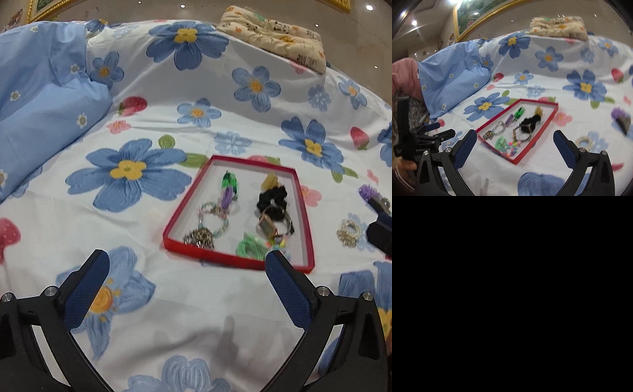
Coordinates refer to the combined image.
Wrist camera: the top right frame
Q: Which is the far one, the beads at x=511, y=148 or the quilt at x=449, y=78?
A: quilt
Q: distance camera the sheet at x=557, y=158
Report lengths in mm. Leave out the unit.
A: 187
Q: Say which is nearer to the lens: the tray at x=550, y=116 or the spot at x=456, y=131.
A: tray at x=550, y=116
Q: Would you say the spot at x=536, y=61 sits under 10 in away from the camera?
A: nope
